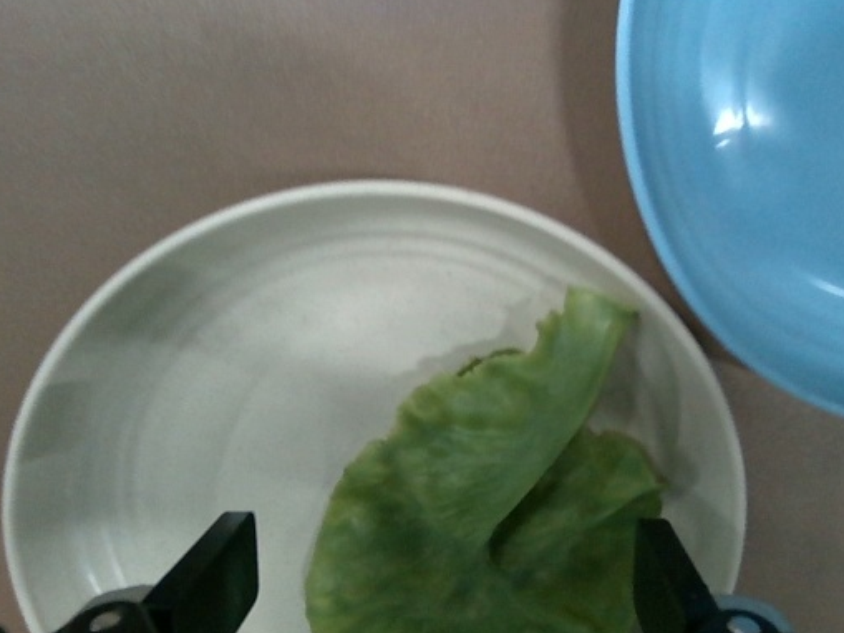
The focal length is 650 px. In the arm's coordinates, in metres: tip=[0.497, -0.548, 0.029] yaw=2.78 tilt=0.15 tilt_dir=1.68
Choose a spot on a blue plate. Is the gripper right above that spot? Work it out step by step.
Blue plate: pixel (813, 148)
Going straight down, the gripper lands at: (447, 529)
Offset right in the image: about 0.102 m
Offset up in the image: about 0.098 m
Image right, in the arm's axes = (cos(yaw), sin(yaw)) = (cos(2.78), sin(2.78)) = (-0.935, 0.354)
Image up, in the arm's axes = (-sin(yaw), cos(yaw)) = (-0.354, -0.935)
Move = offset right * image right + offset up * image up = 0.102 * (-0.935, 0.354) + 0.098 * (-0.354, -0.935) = (-0.130, -0.056) m
Goal = tip + move = (0.497, -0.548) + (-0.130, -0.056) = (0.367, -0.604) m
Distance to move = sqrt((-0.130)^2 + (-0.056)^2) = 0.142 m
Lined up (within 0.02 m)? 0.142 >= 0.02, so no
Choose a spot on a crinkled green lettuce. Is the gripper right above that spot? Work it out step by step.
Crinkled green lettuce: pixel (483, 564)
Going straight down, the gripper lands at: (447, 529)
Offset right in the image: about 0.010 m
Offset up in the image: about -0.015 m
Image right, in the arm's axes = (cos(yaw), sin(yaw)) = (cos(2.78), sin(2.78)) = (-0.935, 0.354)
Image up, in the arm's axes = (-sin(yaw), cos(yaw)) = (-0.354, -0.935)
Move = offset right * image right + offset up * image up = 0.010 * (-0.935, 0.354) + (-0.015) * (-0.354, -0.935) = (-0.004, 0.018) m
Goal = tip + move = (0.497, -0.548) + (-0.004, 0.018) = (0.493, -0.530) m
Distance to move = sqrt((-0.004)^2 + 0.018^2) = 0.018 m
Lined up (within 0.02 m)? 0.018 < 0.02, so yes
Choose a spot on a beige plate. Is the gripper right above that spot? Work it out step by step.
Beige plate: pixel (199, 348)
Going straight down, the gripper lands at: (447, 529)
Offset right in the image: about -0.066 m
Offset up in the image: about 0.049 m
Image right, in the arm's axes = (cos(yaw), sin(yaw)) = (cos(2.78), sin(2.78)) = (-0.935, 0.354)
Image up, in the arm's axes = (-sin(yaw), cos(yaw)) = (-0.354, -0.935)
Move = offset right * image right + offset up * image up = -0.066 * (-0.935, 0.354) + 0.049 * (-0.354, -0.935) = (0.044, -0.069) m
Goal = tip + move = (0.497, -0.548) + (0.044, -0.069) = (0.541, -0.617) m
Distance to move = sqrt(0.044^2 + (-0.069)^2) = 0.082 m
Lined up (within 0.02 m)? 0.082 >= 0.02, so no
